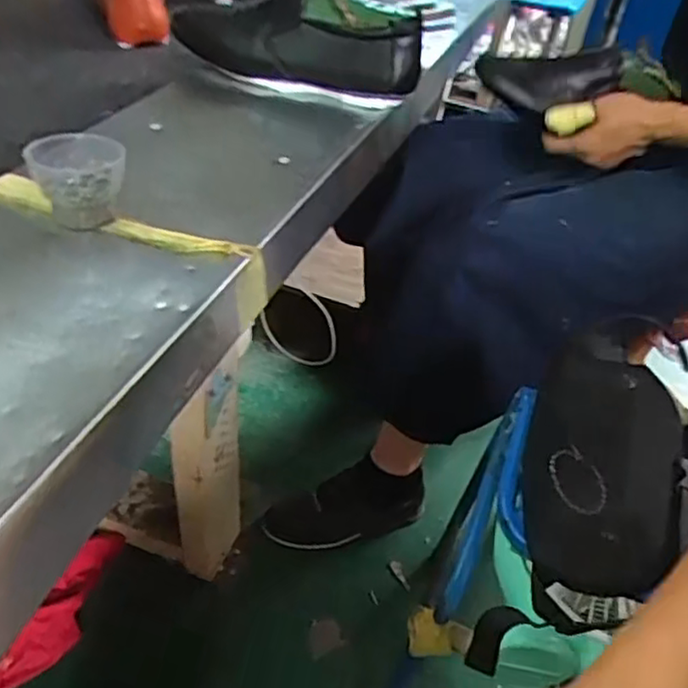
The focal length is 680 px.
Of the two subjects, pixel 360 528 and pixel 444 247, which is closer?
pixel 444 247

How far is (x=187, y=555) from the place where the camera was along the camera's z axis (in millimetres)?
972

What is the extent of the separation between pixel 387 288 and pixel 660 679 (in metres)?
0.930

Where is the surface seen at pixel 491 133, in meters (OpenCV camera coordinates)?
(0.198, -0.282, 0.912)

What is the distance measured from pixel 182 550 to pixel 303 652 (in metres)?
0.224

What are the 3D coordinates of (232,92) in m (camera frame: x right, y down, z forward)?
(-0.122, -0.276, 0.751)

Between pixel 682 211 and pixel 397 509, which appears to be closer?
pixel 682 211

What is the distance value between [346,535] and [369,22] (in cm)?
75.3

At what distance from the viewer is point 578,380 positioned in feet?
2.131

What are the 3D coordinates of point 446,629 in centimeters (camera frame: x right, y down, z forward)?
(10.6, 29.3, 69.7)

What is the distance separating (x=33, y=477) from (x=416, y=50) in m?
0.568

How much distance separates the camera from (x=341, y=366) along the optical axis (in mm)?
1380

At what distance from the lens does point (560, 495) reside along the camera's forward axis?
0.548 meters

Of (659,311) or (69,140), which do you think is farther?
(659,311)

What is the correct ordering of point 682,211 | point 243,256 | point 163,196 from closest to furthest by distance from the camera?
point 243,256
point 163,196
point 682,211

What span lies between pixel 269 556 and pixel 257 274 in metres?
0.694

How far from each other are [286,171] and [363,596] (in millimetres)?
691

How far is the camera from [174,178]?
2.139 ft

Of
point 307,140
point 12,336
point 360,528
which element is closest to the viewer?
point 12,336

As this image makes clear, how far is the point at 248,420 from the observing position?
4.321 ft

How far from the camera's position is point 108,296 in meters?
0.432

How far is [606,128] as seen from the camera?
2.789 feet

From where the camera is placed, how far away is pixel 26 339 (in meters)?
0.400
